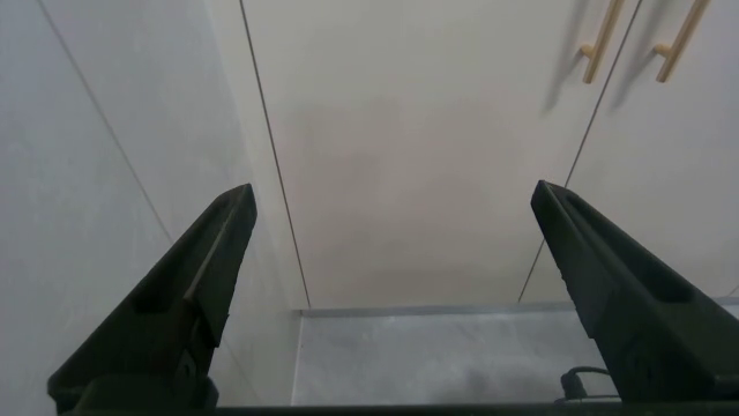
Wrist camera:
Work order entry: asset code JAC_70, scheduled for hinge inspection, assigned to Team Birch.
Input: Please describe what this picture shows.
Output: The picture shows two dark gripper fingers in front of pale cabinet doors with gold-toned bar handles, beside a light-coloured wall, with a small dark object partly visible near the bottom.
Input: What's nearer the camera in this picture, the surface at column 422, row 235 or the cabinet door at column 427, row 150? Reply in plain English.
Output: In the comparison between the surface at column 422, row 235 and the cabinet door at column 427, row 150, the closer to the camera is the cabinet door at column 427, row 150.
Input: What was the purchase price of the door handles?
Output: The photo cannot show that.
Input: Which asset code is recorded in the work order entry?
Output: JAC_70
